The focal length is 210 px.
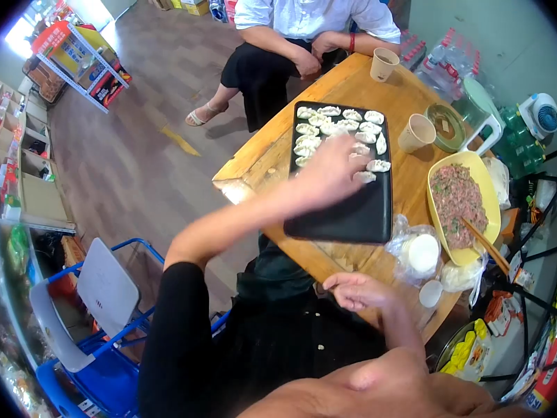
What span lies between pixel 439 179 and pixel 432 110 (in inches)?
8.92

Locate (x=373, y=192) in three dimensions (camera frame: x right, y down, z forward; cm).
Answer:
(20.7, -3.7, 43.1)

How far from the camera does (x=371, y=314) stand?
0.397 m

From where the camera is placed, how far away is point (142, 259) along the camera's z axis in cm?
108.0

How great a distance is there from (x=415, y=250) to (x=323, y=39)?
0.667 meters

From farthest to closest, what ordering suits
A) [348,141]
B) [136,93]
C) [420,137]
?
[136,93]
[420,137]
[348,141]

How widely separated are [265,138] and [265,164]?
6.4 centimetres

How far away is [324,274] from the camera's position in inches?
16.29

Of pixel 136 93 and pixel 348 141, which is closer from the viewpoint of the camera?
pixel 348 141

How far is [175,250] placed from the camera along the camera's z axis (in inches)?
12.58

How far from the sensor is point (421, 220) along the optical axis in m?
0.420

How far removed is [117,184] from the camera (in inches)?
42.54

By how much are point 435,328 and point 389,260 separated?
0.853 ft

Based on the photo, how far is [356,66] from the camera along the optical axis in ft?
1.649

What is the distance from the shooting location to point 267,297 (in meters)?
0.479

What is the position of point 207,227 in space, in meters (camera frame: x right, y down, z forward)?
(-0.112, 0.029, 0.325)

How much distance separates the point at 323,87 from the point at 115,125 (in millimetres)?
1593

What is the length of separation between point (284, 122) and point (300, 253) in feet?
0.983

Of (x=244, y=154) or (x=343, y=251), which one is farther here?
(x=244, y=154)

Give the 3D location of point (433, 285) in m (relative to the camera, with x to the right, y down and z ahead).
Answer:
(0.359, 0.176, 0.379)

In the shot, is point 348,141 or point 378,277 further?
point 378,277

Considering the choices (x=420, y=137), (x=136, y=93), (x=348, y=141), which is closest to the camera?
(x=348, y=141)

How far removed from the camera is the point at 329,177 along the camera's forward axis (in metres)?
0.311
